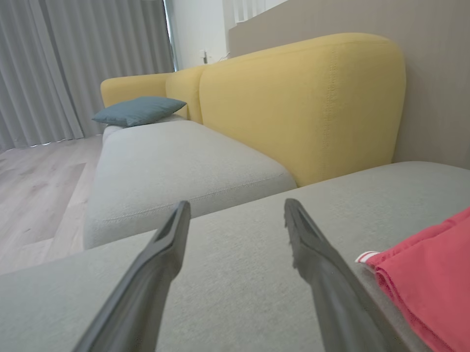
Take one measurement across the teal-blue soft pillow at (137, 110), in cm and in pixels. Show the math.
Physical span ≈ 64.7 cm
Edges: (92, 118), (185, 103)
Apparent span = √((185 − 92)² + (118 − 103)²) = 94 px
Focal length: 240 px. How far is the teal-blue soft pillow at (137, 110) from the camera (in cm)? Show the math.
Distance = focal length × physical span ÷ apparent span = 240 × 64.7 ÷ 94 = 165.2 cm
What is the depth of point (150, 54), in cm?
320.6
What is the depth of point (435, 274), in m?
0.207
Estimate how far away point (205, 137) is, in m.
1.010
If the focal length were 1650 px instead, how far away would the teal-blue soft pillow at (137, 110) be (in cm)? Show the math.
Distance = focal length × physical span ÷ apparent span = 1650 × 64.7 ÷ 94 = 1135.7 cm
